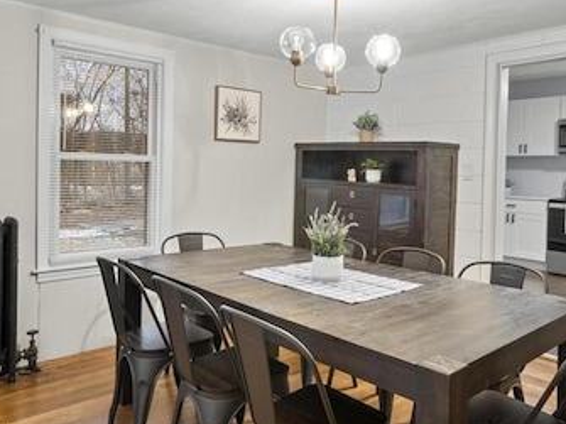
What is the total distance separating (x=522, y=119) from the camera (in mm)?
6232

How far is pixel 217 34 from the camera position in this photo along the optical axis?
12.5ft

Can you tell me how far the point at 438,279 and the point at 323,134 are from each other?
2852 mm

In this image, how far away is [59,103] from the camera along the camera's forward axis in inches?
141

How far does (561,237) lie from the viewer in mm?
5676

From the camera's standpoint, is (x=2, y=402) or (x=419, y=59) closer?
(x=2, y=402)

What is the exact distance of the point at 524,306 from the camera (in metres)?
1.98

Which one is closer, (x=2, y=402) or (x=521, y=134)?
(x=2, y=402)

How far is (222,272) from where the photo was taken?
8.62ft

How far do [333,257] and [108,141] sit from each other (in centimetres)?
217

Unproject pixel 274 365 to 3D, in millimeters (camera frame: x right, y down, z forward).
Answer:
(-28, 657, 2286)

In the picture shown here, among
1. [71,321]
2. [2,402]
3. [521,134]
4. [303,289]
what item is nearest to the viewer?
[303,289]

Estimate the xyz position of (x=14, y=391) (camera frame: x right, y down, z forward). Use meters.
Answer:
(-1.53, 1.02, 3.18)

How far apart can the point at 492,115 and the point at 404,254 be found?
1417 millimetres

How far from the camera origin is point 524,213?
20.8 feet

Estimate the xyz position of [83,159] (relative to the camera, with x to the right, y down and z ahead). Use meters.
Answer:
(-1.38, -0.38, 3.73)

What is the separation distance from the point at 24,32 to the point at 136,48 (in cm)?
72

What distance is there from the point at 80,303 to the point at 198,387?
194 centimetres

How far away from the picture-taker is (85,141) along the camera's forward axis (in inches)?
147

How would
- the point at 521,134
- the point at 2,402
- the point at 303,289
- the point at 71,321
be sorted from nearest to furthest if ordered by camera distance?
the point at 303,289 → the point at 2,402 → the point at 71,321 → the point at 521,134

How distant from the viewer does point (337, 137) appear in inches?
197

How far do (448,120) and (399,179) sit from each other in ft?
2.13
